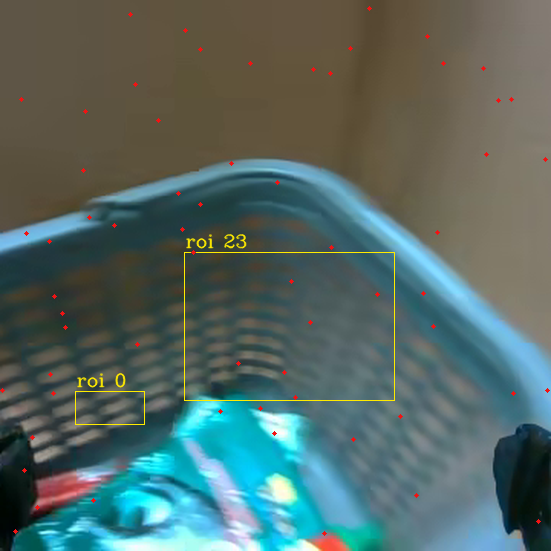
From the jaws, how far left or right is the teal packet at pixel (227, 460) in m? Left by 0.042 metres
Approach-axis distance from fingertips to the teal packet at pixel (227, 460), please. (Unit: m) Approx. 0.259 metres
